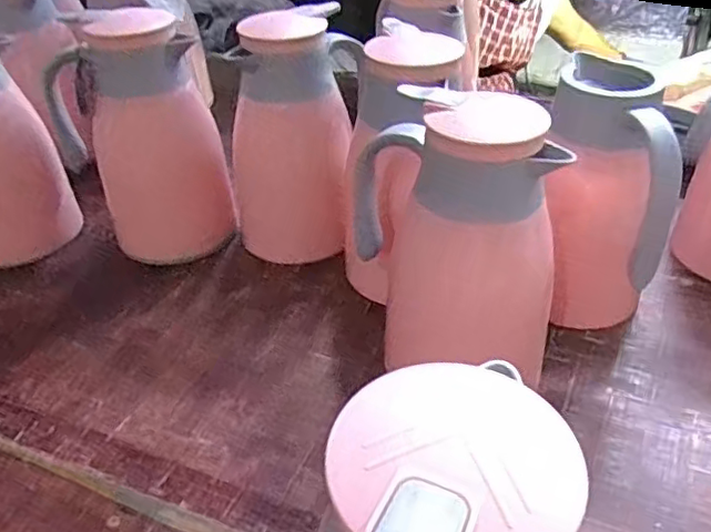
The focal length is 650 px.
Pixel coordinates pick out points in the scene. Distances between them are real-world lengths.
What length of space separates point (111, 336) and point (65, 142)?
0.256 metres

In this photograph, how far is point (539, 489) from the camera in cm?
20.8

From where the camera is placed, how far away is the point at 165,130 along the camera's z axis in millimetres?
697

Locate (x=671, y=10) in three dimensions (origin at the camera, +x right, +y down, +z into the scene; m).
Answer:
(1.167, -0.943, 2.424)

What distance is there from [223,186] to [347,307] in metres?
0.222

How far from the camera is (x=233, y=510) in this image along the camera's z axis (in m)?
0.488

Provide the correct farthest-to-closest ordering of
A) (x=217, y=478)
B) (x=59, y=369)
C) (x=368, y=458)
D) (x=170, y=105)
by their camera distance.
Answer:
(x=170, y=105) > (x=59, y=369) > (x=217, y=478) > (x=368, y=458)

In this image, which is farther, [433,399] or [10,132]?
[10,132]

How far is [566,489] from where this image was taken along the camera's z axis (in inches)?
8.29

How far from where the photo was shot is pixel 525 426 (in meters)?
0.226

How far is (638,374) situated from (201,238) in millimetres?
496

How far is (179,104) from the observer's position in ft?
2.250

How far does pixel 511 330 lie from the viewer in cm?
50.9

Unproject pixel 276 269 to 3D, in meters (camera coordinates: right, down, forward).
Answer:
(-0.089, 0.005, 0.739)

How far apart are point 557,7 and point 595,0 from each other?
0.889 metres

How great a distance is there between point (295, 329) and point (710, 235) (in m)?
0.439

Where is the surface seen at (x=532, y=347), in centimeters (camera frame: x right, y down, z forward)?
(14.4, 6.6, 52.7)

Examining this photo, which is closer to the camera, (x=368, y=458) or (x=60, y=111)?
(x=368, y=458)

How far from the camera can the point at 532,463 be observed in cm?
21.5

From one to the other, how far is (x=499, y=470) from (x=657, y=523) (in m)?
0.330

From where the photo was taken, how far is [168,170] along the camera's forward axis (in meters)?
0.721

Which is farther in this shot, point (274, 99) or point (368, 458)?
point (274, 99)

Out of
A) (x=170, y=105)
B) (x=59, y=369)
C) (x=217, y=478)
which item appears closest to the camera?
(x=217, y=478)
